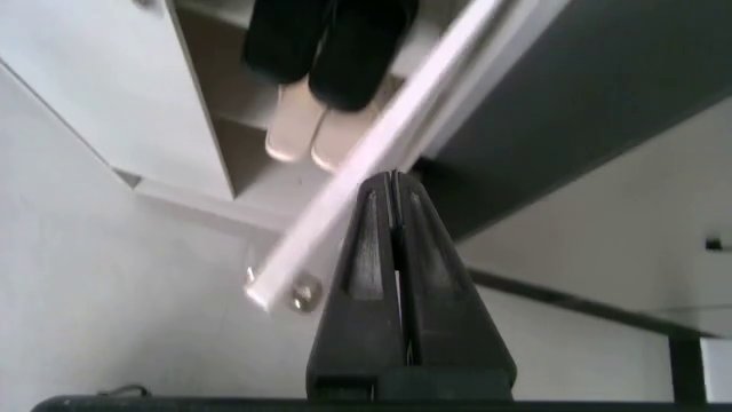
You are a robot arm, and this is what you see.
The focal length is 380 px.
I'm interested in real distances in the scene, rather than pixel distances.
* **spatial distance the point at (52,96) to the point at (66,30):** 8.7 inches
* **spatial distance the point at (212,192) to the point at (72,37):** 18.2 inches
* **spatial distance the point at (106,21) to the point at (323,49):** 9.2 inches
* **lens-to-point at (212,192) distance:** 34.2 inches
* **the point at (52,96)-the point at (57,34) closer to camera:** the point at (57,34)
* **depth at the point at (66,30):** 17.0 inches
